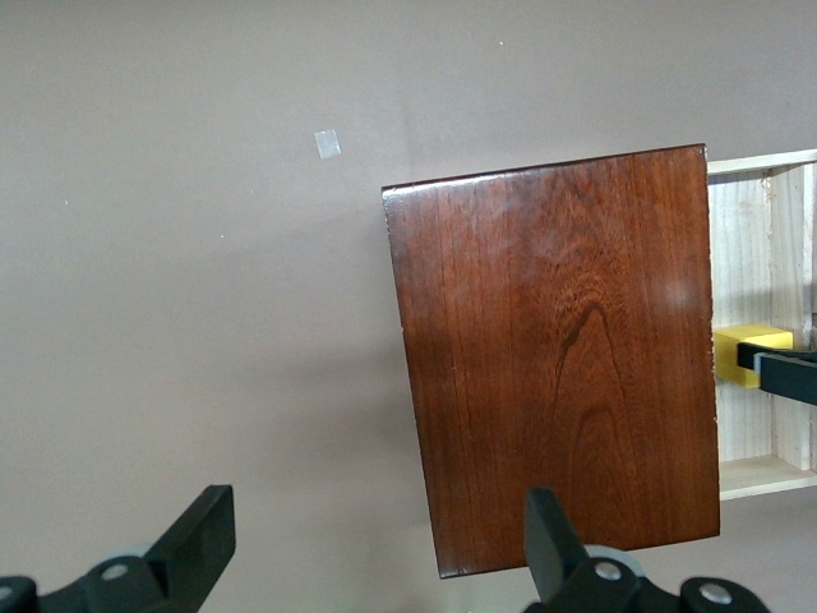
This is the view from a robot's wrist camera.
Does reaching the yellow block mean moving the hand left or right? -> The answer is right.
depth from camera for the yellow block
Roughly is fine. -> Somewhere near 18in.
